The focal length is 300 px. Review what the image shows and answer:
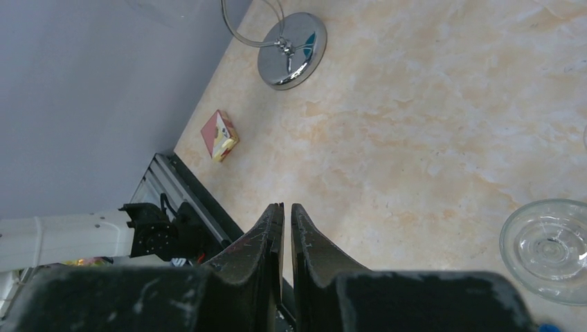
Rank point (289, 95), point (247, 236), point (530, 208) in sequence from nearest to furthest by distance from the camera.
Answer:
point (247, 236), point (530, 208), point (289, 95)

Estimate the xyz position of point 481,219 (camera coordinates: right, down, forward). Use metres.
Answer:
(0.201, 0.055, 0.318)

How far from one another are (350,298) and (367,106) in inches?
16.87

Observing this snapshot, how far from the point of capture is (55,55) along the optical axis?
0.553 meters

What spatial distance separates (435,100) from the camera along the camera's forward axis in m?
0.378

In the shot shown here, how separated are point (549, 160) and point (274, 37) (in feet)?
1.526

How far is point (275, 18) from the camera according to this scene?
0.612 meters

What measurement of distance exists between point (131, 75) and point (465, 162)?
66.2 cm

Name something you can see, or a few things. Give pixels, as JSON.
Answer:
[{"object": "clear glass disc", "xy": [550, 249]}]

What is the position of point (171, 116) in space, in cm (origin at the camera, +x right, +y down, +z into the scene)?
(-30.8, -12.9, 75.0)

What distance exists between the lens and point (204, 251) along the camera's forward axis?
1.828 feet

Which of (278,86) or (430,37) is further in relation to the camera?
(278,86)

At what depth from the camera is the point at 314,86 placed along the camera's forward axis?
506 mm

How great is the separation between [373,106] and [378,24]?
137mm

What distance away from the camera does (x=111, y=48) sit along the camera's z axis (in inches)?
23.75

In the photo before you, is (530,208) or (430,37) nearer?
(530,208)

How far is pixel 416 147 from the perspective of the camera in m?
0.379

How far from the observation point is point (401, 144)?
39.0 centimetres
